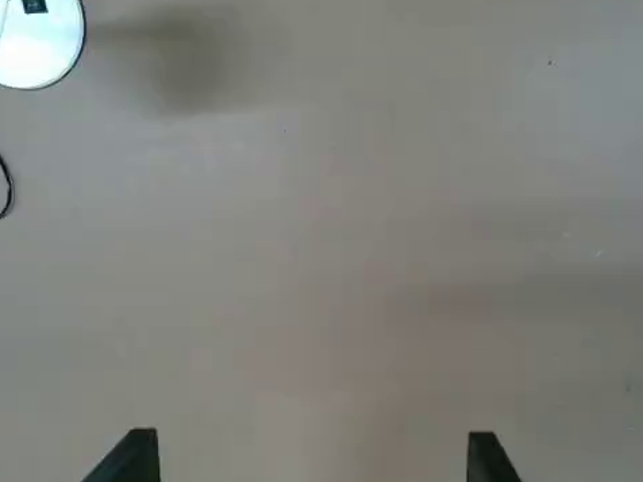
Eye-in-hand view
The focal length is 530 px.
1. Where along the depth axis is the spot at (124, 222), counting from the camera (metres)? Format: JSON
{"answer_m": 0.619}
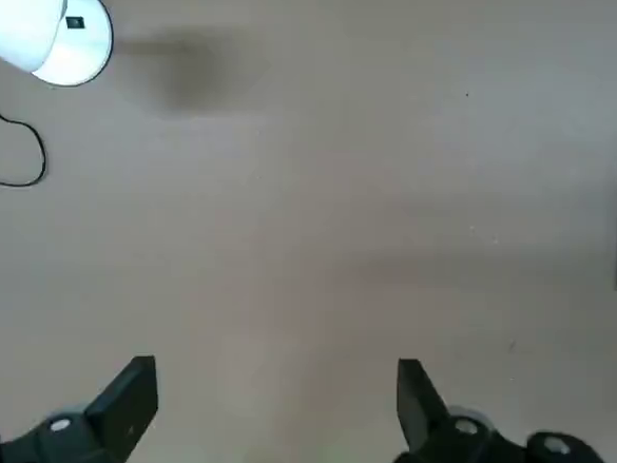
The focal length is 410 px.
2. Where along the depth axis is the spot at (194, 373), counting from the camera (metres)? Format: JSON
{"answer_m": 0.658}
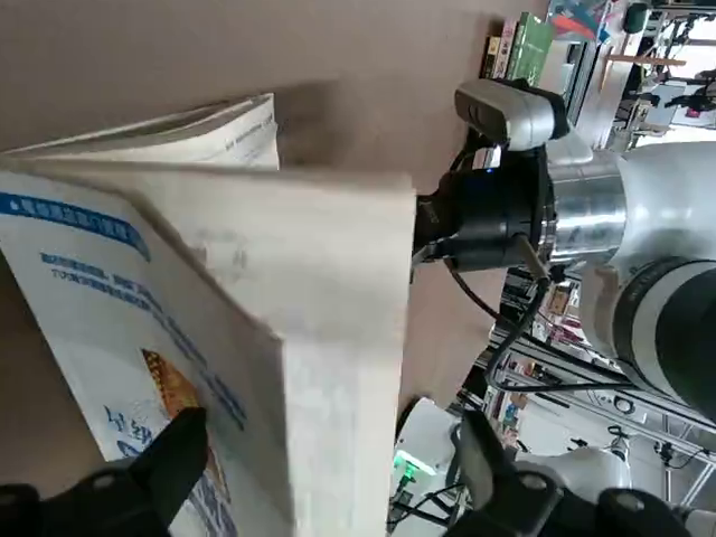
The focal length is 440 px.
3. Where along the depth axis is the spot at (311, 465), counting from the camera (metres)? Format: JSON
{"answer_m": 0.121}
